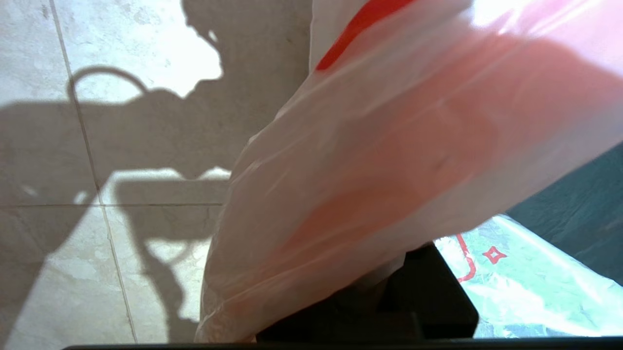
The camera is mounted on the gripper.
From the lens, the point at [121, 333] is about 44 cm away.
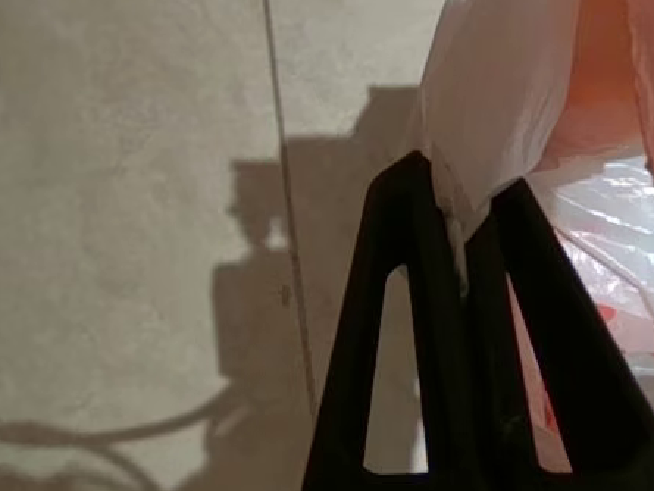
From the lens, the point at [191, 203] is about 47 cm away.
